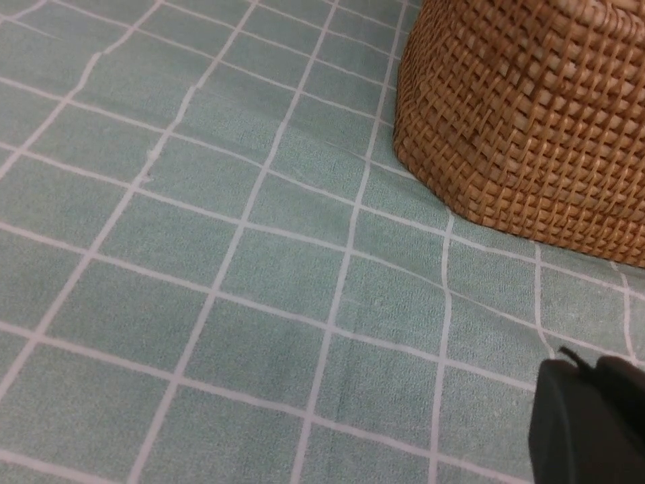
Find the distance between the spot at pixel x=453, y=117 and the camera.
29.0 centimeters
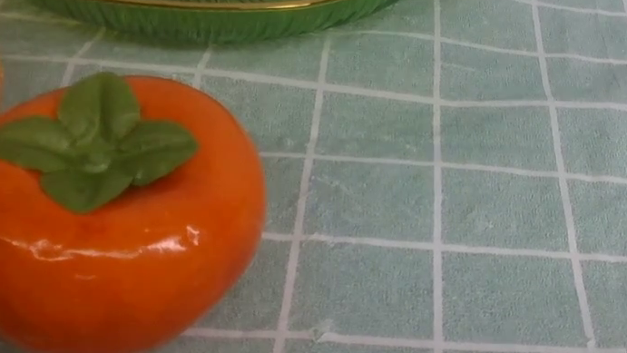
Find the distance between the spot at pixel x=204, y=60 and the camera.
35.6 centimeters
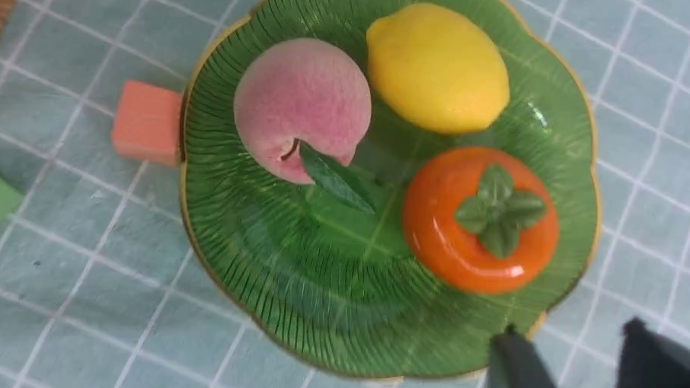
Find the distance between the spot at pixel x=342, y=300 and the camera.
40.8 centimeters
